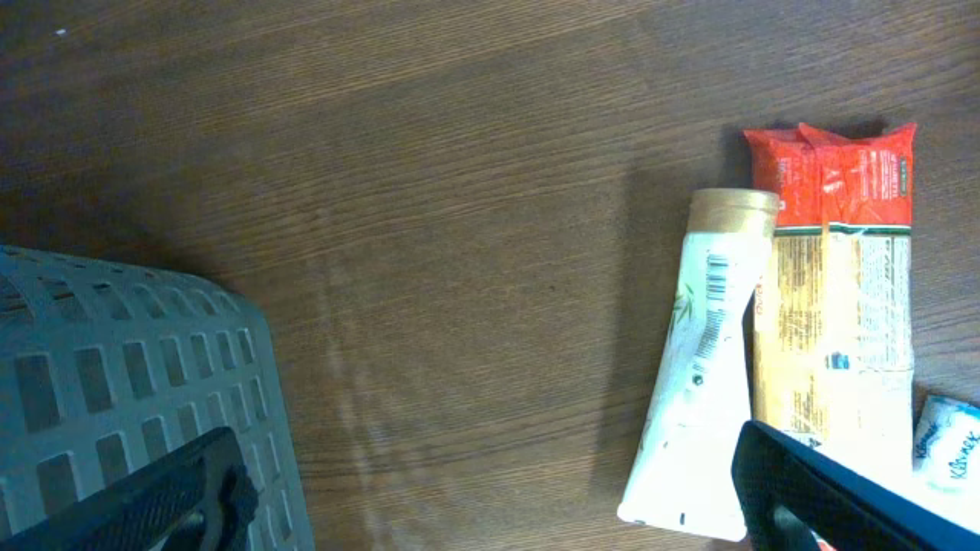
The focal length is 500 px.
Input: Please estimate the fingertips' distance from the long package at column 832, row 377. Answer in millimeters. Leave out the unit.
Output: 276
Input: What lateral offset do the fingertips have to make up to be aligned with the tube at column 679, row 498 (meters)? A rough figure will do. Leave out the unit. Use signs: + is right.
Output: 0.12
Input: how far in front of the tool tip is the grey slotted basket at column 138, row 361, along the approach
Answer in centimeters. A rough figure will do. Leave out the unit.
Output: 11
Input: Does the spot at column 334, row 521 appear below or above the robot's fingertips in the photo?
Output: below
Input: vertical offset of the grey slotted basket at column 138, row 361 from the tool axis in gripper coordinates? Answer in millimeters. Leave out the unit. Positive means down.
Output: 58
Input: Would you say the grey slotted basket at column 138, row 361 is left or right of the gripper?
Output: left
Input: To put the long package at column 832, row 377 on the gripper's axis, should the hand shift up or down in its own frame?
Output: down
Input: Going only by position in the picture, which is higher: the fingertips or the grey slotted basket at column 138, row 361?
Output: the grey slotted basket at column 138, row 361
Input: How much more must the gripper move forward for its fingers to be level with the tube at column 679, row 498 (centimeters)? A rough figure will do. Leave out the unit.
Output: 15
